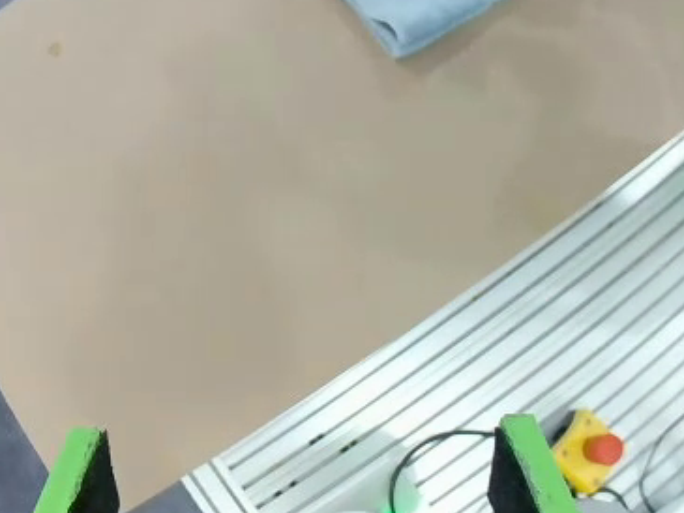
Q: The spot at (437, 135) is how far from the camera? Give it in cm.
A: 72.2 cm
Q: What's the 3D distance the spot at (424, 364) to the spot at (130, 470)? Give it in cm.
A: 37.2 cm
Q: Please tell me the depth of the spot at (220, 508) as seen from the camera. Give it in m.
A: 0.808 m
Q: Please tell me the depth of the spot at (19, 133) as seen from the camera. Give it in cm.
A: 72.4 cm
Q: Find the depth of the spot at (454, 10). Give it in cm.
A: 73.8 cm
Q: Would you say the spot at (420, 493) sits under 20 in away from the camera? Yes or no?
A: no
